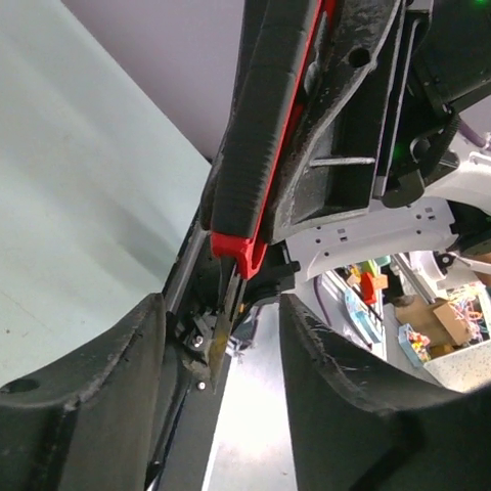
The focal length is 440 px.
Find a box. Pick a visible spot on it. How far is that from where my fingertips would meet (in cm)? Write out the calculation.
Where the fingertips would meet: pixel (220, 299), depth: about 14.9 cm
Box: pixel (434, 321), depth: about 367.1 cm
Ahead = object depth - fingertip depth = 367.1 - 14.9 = 352.2 cm
Right of the fingertips: about 173.0 cm
Down from the fingertips: about 61.2 cm
Total distance = sqrt(ahead^2 + right^2 + down^2) = sqrt(352.2^2 + 173.0^2 + 61.2^2) = 397.1 cm
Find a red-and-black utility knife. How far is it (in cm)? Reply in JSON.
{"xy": [268, 109], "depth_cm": 13.7}
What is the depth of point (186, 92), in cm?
75.2
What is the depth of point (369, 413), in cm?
6.8
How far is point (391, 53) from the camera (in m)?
0.174
